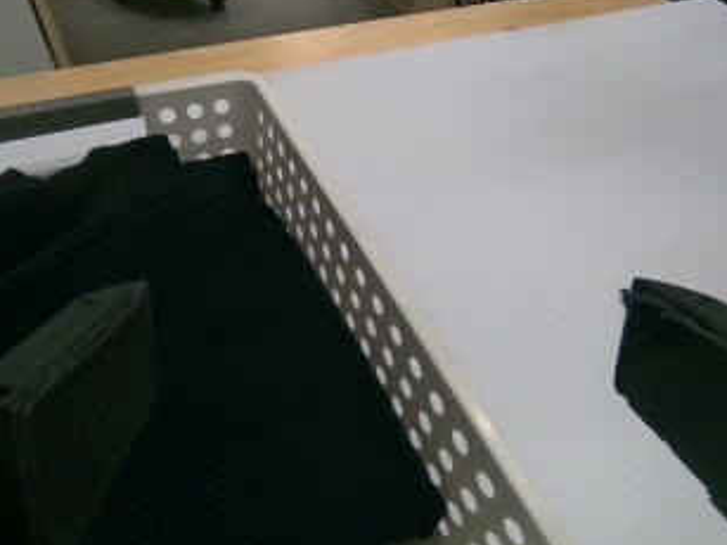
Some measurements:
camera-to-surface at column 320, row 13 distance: 177 centimetres
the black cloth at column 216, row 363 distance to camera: 22 centimetres
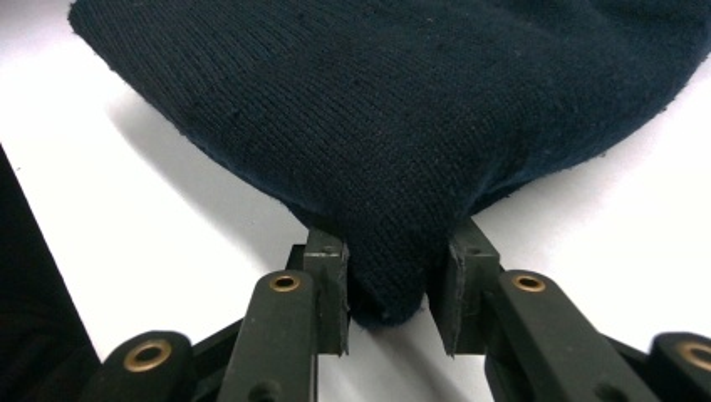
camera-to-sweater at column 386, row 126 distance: 8 centimetres
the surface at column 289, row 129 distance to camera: 9 centimetres
